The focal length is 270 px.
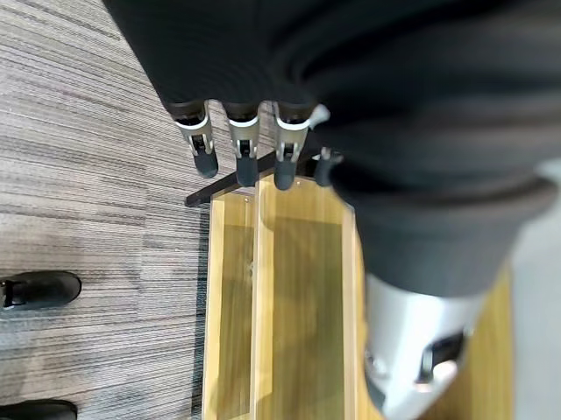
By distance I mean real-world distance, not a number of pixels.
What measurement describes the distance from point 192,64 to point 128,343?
0.65m

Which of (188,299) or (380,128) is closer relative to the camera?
(380,128)

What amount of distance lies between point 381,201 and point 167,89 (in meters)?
0.07

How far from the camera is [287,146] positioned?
0.14 m

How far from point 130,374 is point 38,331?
18.7cm

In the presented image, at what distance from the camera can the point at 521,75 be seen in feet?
0.12

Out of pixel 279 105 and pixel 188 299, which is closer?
pixel 279 105

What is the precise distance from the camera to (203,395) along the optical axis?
0.57m

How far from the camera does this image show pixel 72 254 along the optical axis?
20.56 inches

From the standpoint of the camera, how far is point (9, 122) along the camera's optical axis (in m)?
0.48

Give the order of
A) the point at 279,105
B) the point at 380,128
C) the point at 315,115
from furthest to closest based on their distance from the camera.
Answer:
1. the point at 279,105
2. the point at 315,115
3. the point at 380,128

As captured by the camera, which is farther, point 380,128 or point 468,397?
point 468,397

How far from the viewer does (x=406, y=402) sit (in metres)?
0.07

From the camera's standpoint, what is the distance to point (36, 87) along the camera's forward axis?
0.51 metres

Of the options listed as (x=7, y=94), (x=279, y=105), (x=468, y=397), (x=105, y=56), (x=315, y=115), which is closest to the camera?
(x=315, y=115)

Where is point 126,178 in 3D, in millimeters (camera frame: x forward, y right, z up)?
(582, -340, 101)

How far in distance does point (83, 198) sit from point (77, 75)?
24.8 cm

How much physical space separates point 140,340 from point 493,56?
693mm

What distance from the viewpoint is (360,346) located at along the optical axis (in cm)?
25.1

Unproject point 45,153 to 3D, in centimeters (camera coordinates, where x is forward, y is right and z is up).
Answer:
(50.8, -45.0, 13.7)

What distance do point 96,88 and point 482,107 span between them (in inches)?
28.35

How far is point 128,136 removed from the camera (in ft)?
1.93

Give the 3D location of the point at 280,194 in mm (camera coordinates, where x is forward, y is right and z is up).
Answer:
(469, -11, 55)
